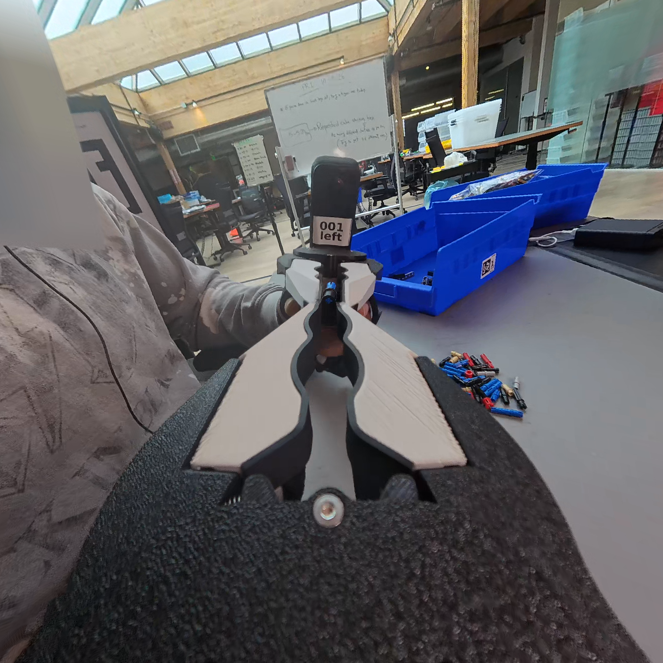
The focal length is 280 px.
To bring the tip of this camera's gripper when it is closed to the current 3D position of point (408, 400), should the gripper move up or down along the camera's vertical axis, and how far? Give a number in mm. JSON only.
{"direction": "down", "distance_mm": 34}

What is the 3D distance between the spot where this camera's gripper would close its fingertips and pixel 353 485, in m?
0.153

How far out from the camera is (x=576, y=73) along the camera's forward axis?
4.119m

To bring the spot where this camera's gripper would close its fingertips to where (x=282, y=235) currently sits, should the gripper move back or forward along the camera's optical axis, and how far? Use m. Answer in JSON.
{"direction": "forward", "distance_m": 4.766}

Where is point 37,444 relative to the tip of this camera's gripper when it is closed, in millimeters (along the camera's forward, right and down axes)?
(27, -190, 88)

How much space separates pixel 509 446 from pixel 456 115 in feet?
16.399

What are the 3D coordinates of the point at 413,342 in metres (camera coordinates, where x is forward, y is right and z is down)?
(0.367, 0.108, 0.014)

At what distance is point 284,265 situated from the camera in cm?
22.0

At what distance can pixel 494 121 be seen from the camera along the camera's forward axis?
145.10 inches

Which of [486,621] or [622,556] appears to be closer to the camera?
[486,621]

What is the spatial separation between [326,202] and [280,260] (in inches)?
3.24

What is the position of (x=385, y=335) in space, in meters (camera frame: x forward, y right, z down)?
(0.107, 0.021, 0.002)

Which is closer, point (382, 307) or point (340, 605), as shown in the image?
point (340, 605)

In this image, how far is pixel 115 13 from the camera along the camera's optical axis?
177.20 inches

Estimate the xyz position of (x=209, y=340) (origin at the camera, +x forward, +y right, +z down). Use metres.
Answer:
(0.429, -0.188, 0.014)

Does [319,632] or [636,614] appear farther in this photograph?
[636,614]

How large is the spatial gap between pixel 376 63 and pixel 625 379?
2.628 metres

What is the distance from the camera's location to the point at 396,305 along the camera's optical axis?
0.459m

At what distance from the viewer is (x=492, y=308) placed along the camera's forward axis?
390mm

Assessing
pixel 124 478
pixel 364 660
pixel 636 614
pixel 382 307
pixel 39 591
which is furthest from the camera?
pixel 382 307

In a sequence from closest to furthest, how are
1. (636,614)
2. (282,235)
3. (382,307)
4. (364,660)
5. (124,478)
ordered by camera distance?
1. (364,660)
2. (124,478)
3. (636,614)
4. (382,307)
5. (282,235)

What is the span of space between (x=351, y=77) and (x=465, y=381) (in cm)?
258.4

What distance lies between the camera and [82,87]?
433.8cm

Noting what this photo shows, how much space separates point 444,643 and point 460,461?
3.3 cm

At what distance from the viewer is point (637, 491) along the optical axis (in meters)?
0.176

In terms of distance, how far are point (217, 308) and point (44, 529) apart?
284 millimetres

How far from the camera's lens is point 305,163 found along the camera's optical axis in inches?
89.61
